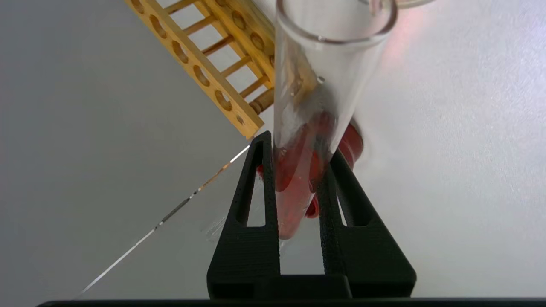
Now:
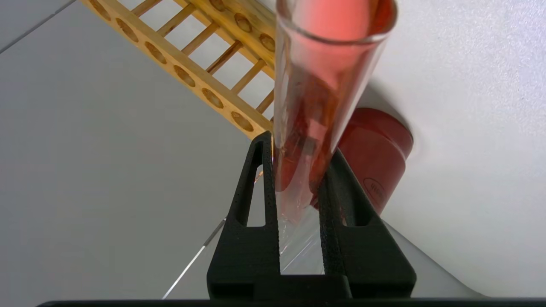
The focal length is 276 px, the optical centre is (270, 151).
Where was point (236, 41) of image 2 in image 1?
[229, 35]
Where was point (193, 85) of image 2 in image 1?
[186, 61]
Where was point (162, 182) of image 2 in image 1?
[132, 154]
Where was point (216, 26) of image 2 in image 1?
[214, 18]
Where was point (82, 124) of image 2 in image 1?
[62, 84]
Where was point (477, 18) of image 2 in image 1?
[415, 48]
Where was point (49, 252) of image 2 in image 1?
out of view
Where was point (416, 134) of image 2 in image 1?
[366, 140]
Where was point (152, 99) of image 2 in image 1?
[137, 75]
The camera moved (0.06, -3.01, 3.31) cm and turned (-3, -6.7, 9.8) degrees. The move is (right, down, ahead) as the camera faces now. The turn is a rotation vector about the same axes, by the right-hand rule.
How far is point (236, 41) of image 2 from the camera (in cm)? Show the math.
Same point in image 1: (229, 35)
Lens distortion: small
Corrected for the turn = (229, 35) rotated by (3, 6.7, -9.8) degrees = (240, 26)
Disparity in y = 26 - 41 = -15 px
Pixels from centre = 26 - 151 = -125 px
Depth = (focal length × move down - pixels from centre × move ahead) / disparity = (276 × (-3.01) - (-125) × 3.31) / (-15) = (-830.76 - (-413.75)) / (-15) = -417.01 / (-15) = 27.8 cm
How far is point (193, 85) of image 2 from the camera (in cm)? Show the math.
Same point in image 1: (186, 61)
Lens distortion: small
Corrected for the turn = (186, 61) rotated by (3, 6.7, -9.8) degrees = (204, 61)
Disparity in y = 61 - 85 = -24 px
Pixels from centre = 61 - 151 = -90 px
Depth = (focal length × move down - pixels from centre × move ahead) / disparity = (276 × (-3.01) - (-90) × 3.31) / (-24) = (-830.76 - (-297.9)) / (-24) = -532.86 / (-24) = 22.2 cm
